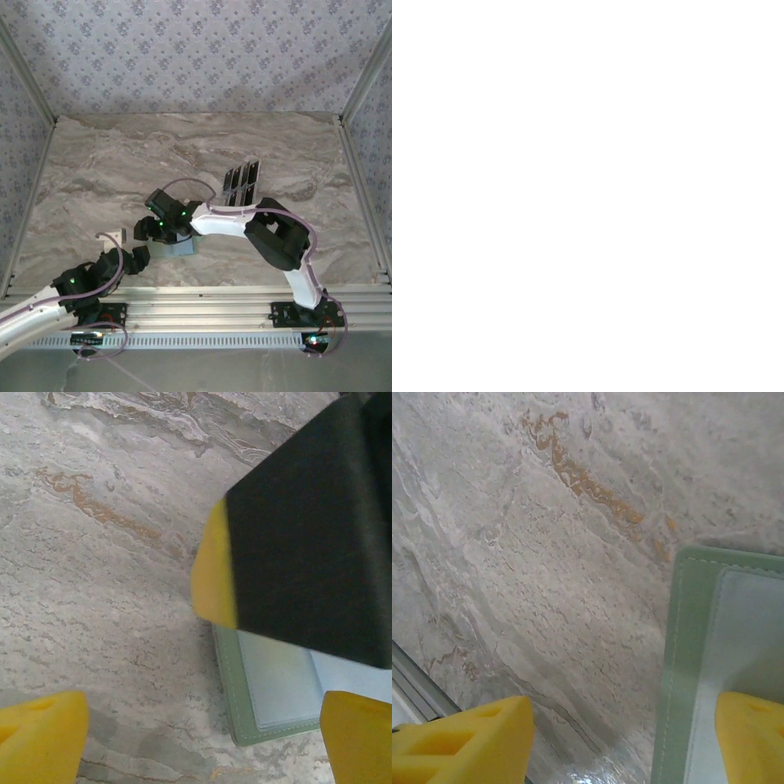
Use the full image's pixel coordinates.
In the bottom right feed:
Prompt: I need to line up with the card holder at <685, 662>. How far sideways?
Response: right 0.021 m

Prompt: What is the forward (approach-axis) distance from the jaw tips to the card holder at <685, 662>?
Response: about 0.019 m

